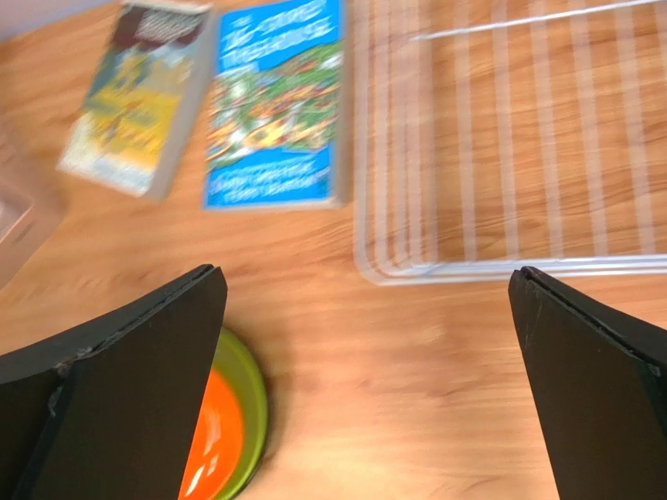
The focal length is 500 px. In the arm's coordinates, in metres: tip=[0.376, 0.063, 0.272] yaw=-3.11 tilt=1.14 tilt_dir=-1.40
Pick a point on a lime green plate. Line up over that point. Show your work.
Lime green plate: pixel (236, 363)
Going straight down, the gripper lands at: (465, 315)
Error right in the image ≈ -0.191 m
Error up in the image ≈ -0.037 m
Image right, in the arm's axes = (cos(yaw), sin(yaw)) = (cos(-3.11), sin(-3.11)) = (-1.000, -0.032)
Image up, in the arm's axes = (-sin(yaw), cos(yaw)) = (0.032, -1.000)
Move = error right × image right + error up × image up = -0.191 × (-1.000, -0.032) + (-0.037) × (0.032, -1.000) = (0.190, 0.043) m
Goal = tip + move = (0.376, 0.063) + (0.190, 0.043) = (0.566, 0.106) m
Distance to move = √(0.190² + 0.043²) = 0.195 m
Lined up to begin with (within 0.02 m)? 0.195 ≥ 0.02, so no
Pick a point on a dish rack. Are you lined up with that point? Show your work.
Dish rack: pixel (610, 126)
Going straight down, the gripper lands at: (465, 315)
Error right in the image ≈ 0.119 m
Error up in the image ≈ 0.141 m
Image right, in the arm's axes = (cos(yaw), sin(yaw)) = (cos(-3.11), sin(-3.11)) = (-1.000, -0.032)
Image up, in the arm's axes = (-sin(yaw), cos(yaw)) = (0.032, -1.000)
Move = error right × image right + error up × image up = 0.119 × (-1.000, -0.032) + 0.141 × (0.032, -1.000) = (-0.114, -0.145) m
Goal = tip + move = (0.376, 0.063) + (-0.114, -0.145) = (0.262, -0.082) m
Distance to move = √((-0.114)² + (-0.145)²) = 0.184 m
Lined up (within 0.02 m)? 0.184 ≥ 0.02, so no
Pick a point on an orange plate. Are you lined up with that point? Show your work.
Orange plate: pixel (219, 435)
Going straight down, the gripper lands at: (465, 315)
Error right in the image ≈ -0.198 m
Error up in the image ≈ -0.094 m
Image right, in the arm's axes = (cos(yaw), sin(yaw)) = (cos(-3.11), sin(-3.11)) = (-1.000, -0.032)
Image up, in the arm's axes = (-sin(yaw), cos(yaw)) = (0.032, -1.000)
Move = error right × image right + error up × image up = -0.198 × (-1.000, -0.032) + (-0.094) × (0.032, -1.000) = (0.195, 0.100) m
Goal = tip + move = (0.376, 0.063) + (0.195, 0.100) = (0.571, 0.163) m
Distance to move = √(0.195² + 0.100²) = 0.219 m
Lined up (within 0.02 m)? 0.219 ≥ 0.02, so no
